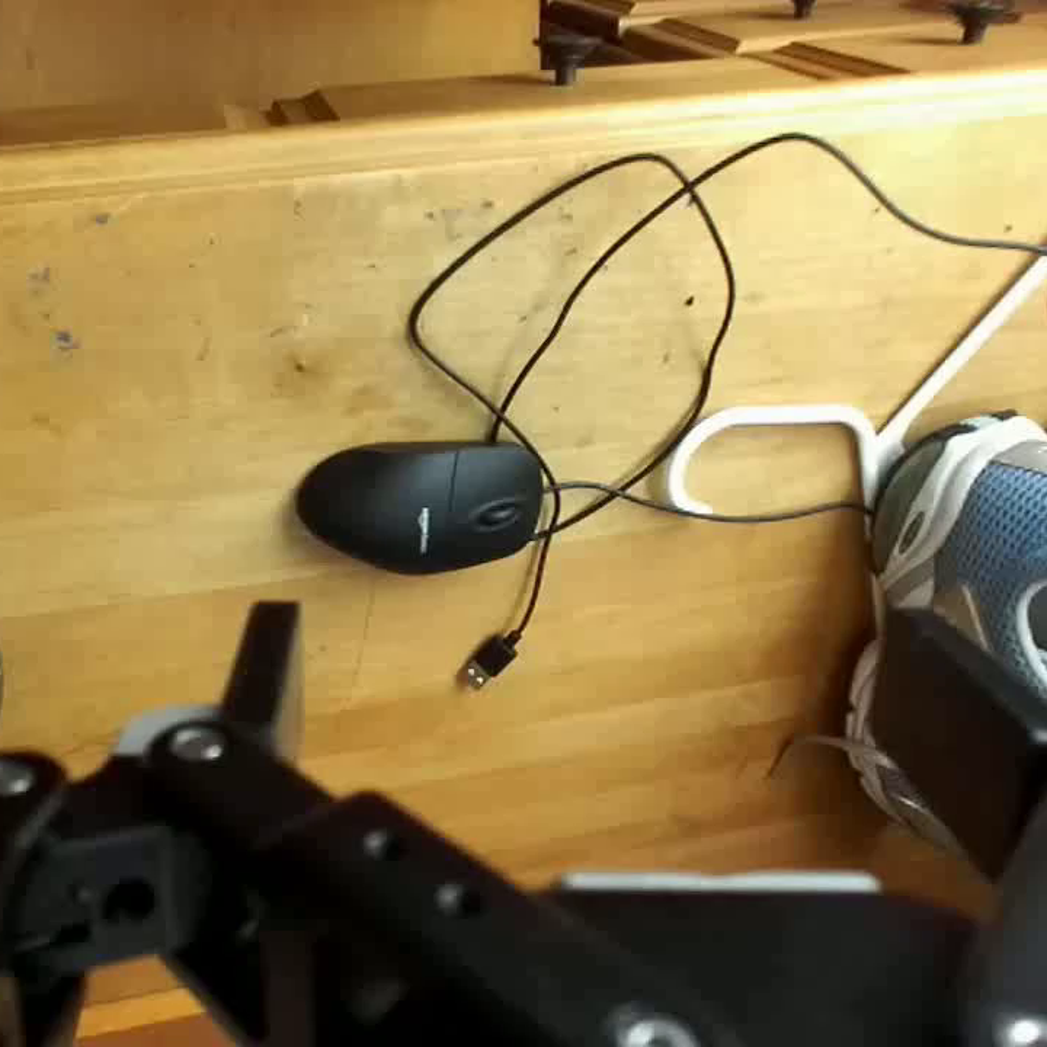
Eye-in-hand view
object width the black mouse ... 0.058m
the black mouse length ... 0.104m
